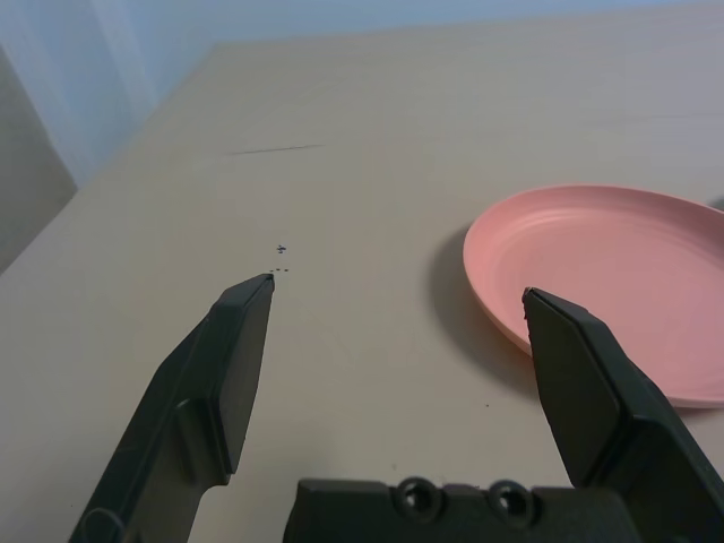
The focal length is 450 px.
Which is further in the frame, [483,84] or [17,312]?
[483,84]

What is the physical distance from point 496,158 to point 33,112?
53.5 cm

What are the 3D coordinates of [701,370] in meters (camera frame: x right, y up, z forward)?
(0.161, -0.046, 0.209)

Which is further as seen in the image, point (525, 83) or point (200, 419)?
point (525, 83)

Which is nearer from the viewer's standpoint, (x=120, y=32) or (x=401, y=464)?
(x=401, y=464)

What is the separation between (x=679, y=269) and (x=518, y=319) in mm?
107

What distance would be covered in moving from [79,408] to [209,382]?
0.206m

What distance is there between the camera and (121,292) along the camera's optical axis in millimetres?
309

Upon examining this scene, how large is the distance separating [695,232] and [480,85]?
1.043ft

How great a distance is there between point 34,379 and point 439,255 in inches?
10.11

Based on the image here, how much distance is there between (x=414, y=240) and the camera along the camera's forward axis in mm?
318

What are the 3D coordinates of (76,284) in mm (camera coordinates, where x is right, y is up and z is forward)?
(-208, -7, 323)

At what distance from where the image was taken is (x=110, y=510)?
6.1 cm

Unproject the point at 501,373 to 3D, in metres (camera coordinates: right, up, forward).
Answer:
(0.071, -0.050, 0.225)

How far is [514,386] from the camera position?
0.717 ft

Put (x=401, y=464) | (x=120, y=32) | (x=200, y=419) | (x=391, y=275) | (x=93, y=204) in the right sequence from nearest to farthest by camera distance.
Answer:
(x=200, y=419)
(x=401, y=464)
(x=391, y=275)
(x=93, y=204)
(x=120, y=32)

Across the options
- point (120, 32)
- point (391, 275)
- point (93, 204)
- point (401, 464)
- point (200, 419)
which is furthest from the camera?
point (120, 32)

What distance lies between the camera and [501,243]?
11.42 inches

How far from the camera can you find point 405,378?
22.9 centimetres

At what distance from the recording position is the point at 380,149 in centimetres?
43.4

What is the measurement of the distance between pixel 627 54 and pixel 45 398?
66.3cm

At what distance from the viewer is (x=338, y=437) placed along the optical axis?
8.18 inches

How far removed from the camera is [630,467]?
0.265ft
